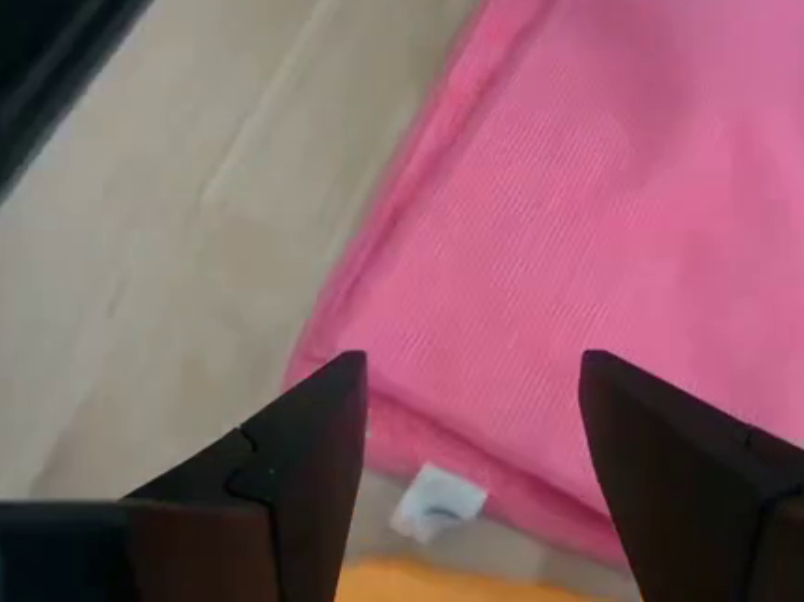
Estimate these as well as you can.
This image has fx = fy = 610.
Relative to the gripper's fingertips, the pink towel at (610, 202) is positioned 5.4 cm right, 0.3 cm up and 11.4 cm forward.
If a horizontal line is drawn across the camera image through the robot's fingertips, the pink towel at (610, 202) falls above it.
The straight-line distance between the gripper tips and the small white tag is 7.9 cm.
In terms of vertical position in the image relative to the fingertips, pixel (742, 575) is further down.
